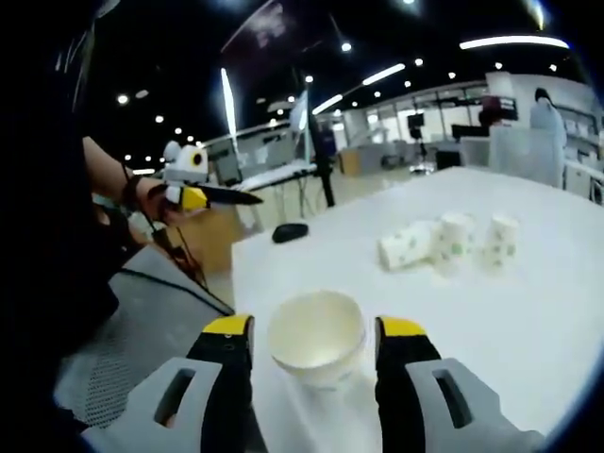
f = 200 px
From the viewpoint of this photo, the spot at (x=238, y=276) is 15.4 inches away.
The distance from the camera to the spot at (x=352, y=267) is 13.3 inches.
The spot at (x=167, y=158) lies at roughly 10.8 inches from the camera.
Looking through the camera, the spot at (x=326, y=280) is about 12.6 inches away.
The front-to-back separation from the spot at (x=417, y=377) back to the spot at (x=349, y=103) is 195.3 inches.
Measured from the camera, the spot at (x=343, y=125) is 201.1 inches away.
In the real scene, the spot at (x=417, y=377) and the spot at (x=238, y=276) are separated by 15.5 inches, point to point.
